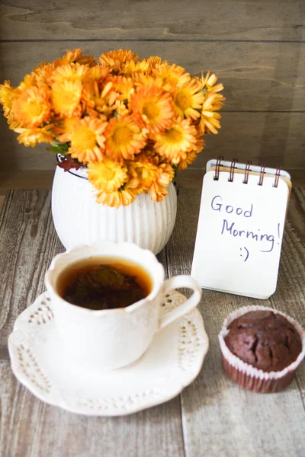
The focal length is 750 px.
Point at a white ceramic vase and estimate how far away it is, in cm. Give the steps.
Location: (107, 218)
Endpoints: (52, 203), (172, 228)
Apparent span = √((172 − 52)² + (228 − 203)²) = 123 px
Real span ≈ 11.1 cm
Distance = focal length × real span ÷ apparent span = 750 × 11.1 ÷ 123 = 67.7 cm
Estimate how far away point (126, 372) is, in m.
0.589
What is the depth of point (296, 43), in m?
0.903
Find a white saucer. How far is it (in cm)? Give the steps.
Location: (106, 385)
Endpoints: (11, 364), (200, 364)
Apparent span = 200 − 11 = 189 px
Real span ≈ 14.8 cm
Distance = focal length × real span ÷ apparent span = 750 × 14.8 ÷ 189 = 58.7 cm
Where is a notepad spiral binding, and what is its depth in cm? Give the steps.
Location: (246, 171)
Endpoints: (215, 167), (279, 177)
Apparent span = √((279 − 215)² + (177 − 167)²) = 65 px
Real span ≈ 5.8 cm
Distance = focal length × real span ÷ apparent span = 750 × 5.8 ÷ 65 = 66.9 cm
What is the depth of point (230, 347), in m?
0.596
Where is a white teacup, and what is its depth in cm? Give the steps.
Location: (120, 322)
Endpoints: (59, 330), (194, 281)
Apparent span = √((194 − 59)² + (330 − 281)²) = 144 px
Real span ≈ 11.0 cm
Distance = focal length × real span ÷ apparent span = 750 × 11.0 ÷ 144 = 57.3 cm
